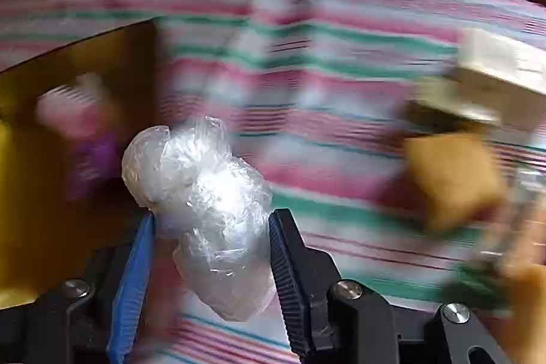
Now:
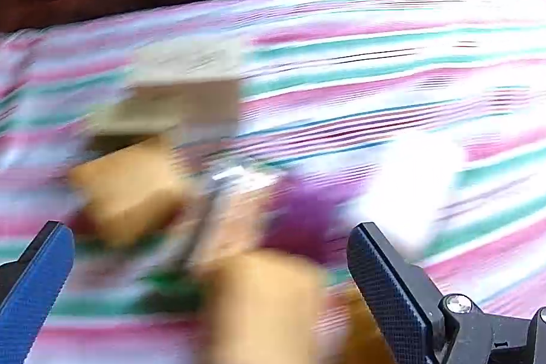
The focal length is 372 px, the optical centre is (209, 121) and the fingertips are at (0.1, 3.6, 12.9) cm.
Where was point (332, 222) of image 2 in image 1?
out of view
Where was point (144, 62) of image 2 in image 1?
[473, 48]
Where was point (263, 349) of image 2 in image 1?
out of view
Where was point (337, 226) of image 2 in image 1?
out of view
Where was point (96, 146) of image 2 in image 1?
[408, 116]
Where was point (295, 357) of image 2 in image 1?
out of view
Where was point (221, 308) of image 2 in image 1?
[529, 316]
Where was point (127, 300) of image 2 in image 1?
[430, 285]
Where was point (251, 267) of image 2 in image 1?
out of view
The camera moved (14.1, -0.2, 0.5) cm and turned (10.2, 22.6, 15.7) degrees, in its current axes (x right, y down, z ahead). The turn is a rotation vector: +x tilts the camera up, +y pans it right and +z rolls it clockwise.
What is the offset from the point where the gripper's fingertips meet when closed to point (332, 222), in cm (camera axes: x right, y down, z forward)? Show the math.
In image 1: out of view, so can't triangulate
Depth ~ 21.4 cm
Right of the camera ~ 7.6 cm
Down from the camera ~ 6.2 cm
From the fingertips = (right, down, depth) - fingertips = (7.6, 6.2, 21.4) - (0.1, 3.6, 12.9) = (7.5, 2.6, 8.5) cm
Between the fingers? no
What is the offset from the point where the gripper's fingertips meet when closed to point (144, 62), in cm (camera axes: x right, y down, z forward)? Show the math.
In image 1: (473, 48)
Lens distortion: too large to triangulate
Depth ~ 29.9 cm
Right of the camera = (x - centre x) * depth / focal length = (144 - 209) * 29.9 / 372 = -5.2 cm
Down from the camera = (y - centre y) * depth / focal length = (62 - 121) * 29.9 / 372 = -4.7 cm
From the fingertips = (right, down, depth) - fingertips = (-5.2, -4.7, 29.9) - (0.1, 3.6, 12.9) = (-5.3, -8.3, 17.0) cm
Between the fingers? no
